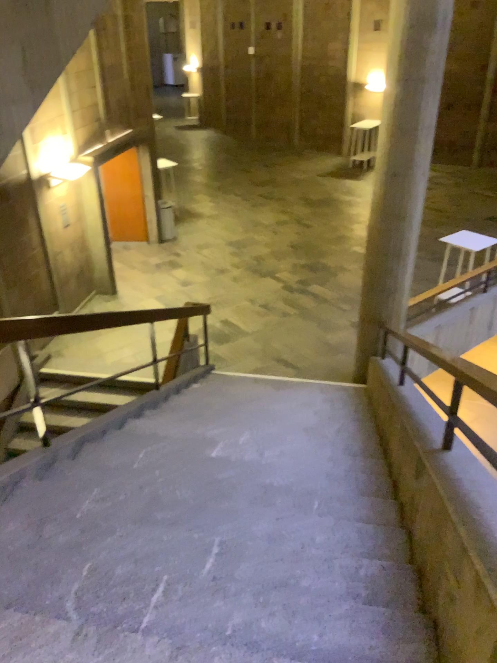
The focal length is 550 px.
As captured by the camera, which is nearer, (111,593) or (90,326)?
(111,593)

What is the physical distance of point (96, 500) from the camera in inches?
105

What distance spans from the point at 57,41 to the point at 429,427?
3036 millimetres

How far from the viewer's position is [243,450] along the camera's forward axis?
3.63 m

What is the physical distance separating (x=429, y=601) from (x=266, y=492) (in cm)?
119

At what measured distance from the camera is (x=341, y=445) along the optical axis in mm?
3865

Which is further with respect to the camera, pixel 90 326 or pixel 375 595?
pixel 90 326

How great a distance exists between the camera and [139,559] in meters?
2.14

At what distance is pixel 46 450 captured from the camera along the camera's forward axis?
311cm

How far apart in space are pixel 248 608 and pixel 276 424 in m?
2.48

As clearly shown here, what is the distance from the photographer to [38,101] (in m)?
3.08

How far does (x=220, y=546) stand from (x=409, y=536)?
810 mm

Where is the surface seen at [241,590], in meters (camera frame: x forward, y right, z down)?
(1.98, -0.02, 0.95)

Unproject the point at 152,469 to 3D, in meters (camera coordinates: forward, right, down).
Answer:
(3.18, -0.54, 0.83)

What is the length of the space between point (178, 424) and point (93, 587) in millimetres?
2248

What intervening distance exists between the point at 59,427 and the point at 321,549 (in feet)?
6.13

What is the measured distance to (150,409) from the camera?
4559mm

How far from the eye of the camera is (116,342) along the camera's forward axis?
4.12 meters

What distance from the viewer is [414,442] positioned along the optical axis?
2652 mm

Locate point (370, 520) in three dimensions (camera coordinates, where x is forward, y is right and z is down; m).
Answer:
(2.64, 0.58, 0.93)
